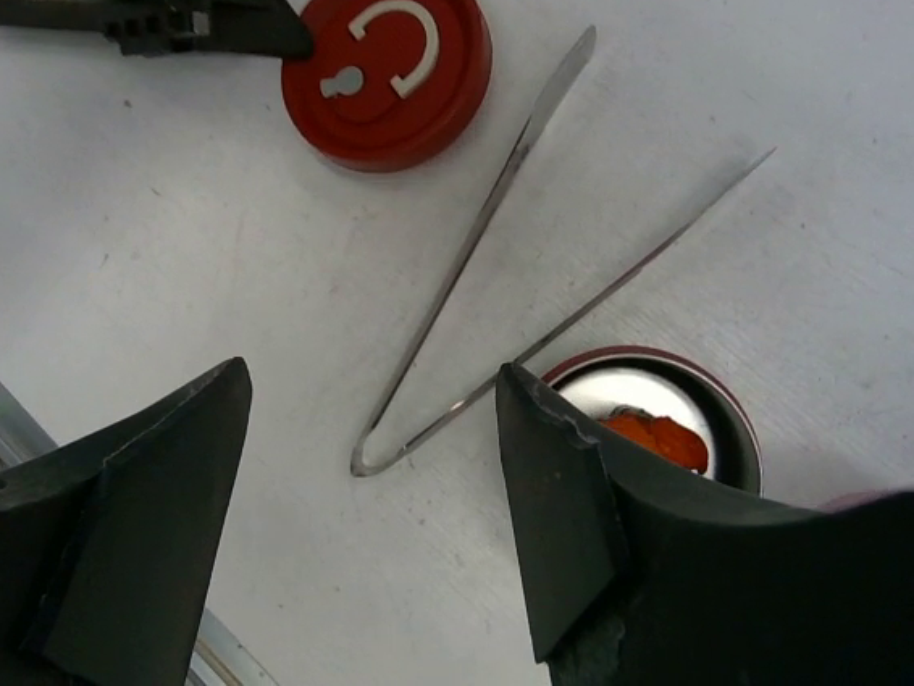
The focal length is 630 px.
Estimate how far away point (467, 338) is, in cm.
36.4
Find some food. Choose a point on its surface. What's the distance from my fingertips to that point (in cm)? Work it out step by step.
Where the fingertips would meet: pixel (370, 378), depth ≈ 14.9 cm
Food: pixel (658, 435), depth ≈ 28.3 cm
Forward = object depth − fingertip depth = 28.3 − 14.9 = 13.4 cm
Right of the fingertips ≈ 12.3 cm
Down from the fingertips ≈ 4.0 cm
Total distance = √(forward² + right² + down²) = √(13.4² + 12.3² + 4.0²) = 18.6 cm
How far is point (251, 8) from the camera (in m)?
0.317
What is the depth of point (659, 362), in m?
0.292
